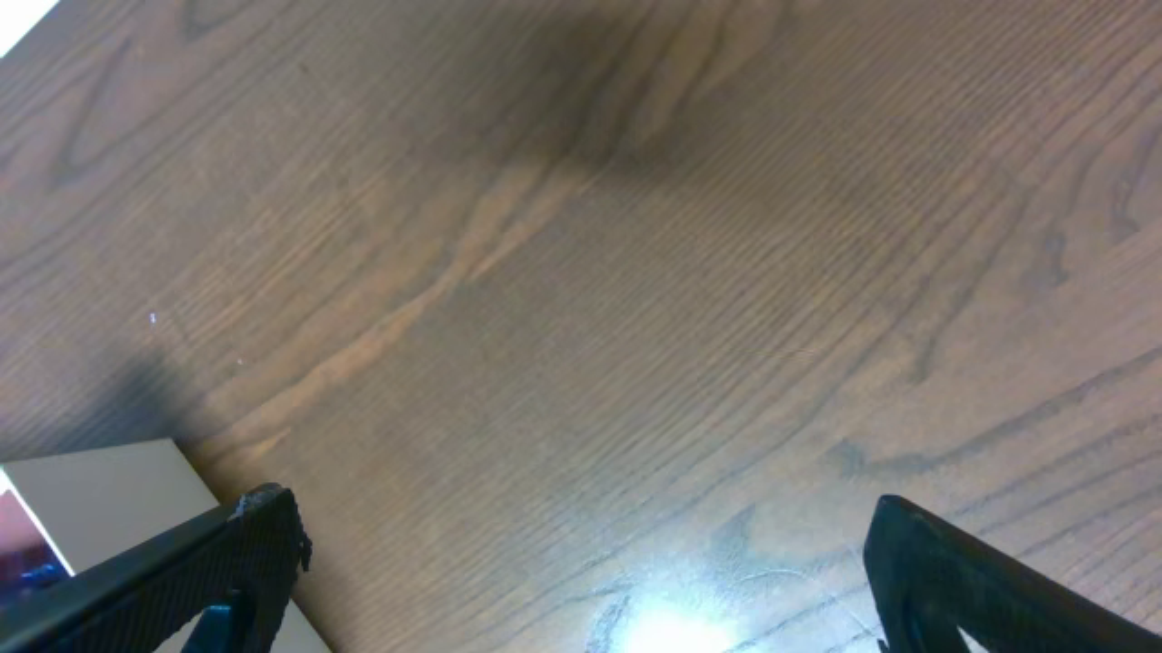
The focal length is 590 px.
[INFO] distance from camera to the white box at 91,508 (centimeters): 28.7
